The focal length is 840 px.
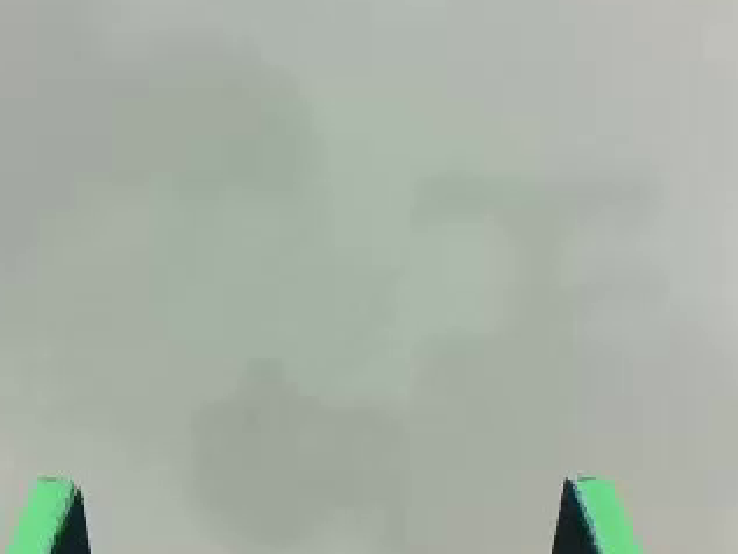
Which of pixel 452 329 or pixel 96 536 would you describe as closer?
pixel 96 536

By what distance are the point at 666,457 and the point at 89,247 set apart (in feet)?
0.696

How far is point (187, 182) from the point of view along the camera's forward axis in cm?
25.8

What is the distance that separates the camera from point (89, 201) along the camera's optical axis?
0.250 metres

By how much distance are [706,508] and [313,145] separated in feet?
0.643

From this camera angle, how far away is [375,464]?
264 millimetres

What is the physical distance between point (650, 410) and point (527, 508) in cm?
5.8

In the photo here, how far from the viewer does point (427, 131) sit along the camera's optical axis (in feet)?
0.918

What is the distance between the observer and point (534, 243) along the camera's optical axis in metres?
0.285

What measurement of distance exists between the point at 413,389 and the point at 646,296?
0.308ft

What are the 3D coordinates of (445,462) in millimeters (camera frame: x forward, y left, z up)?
(270, -25, -60)

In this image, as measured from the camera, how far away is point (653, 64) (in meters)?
0.307

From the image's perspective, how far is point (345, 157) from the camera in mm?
272

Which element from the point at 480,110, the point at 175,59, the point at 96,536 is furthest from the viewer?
the point at 480,110

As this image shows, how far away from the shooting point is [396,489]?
0.265 m

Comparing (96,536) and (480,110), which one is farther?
(480,110)

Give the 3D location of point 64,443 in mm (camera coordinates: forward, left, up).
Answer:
(241, 92, -51)

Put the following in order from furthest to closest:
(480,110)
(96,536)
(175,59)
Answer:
1. (480,110)
2. (175,59)
3. (96,536)

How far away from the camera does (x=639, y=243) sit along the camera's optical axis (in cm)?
29.6

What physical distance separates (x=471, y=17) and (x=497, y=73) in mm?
22

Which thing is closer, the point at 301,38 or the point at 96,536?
the point at 96,536

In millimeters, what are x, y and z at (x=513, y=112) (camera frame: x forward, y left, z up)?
(289, -51, 57)

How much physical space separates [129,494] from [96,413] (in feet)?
0.088
